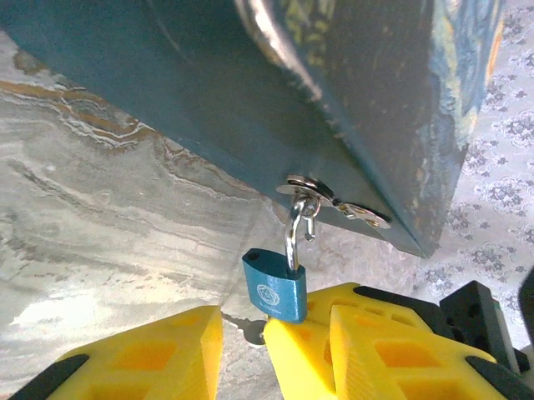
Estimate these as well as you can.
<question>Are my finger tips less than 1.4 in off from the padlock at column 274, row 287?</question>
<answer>Yes</answer>
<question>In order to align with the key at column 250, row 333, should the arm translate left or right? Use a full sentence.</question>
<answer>Horizontally, the key at column 250, row 333 is offset from the gripper to the left.</answer>
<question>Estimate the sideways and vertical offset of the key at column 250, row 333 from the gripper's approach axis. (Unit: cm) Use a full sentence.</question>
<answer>To line the gripper up with the key at column 250, row 333 in its own frame, it should move 1.4 cm left and 7.5 cm down.</answer>
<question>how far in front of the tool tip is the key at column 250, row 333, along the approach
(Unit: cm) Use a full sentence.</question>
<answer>Ignoring sideways offset, the key at column 250, row 333 is ahead of the fingertips along the tool axis by 6.4 cm.</answer>
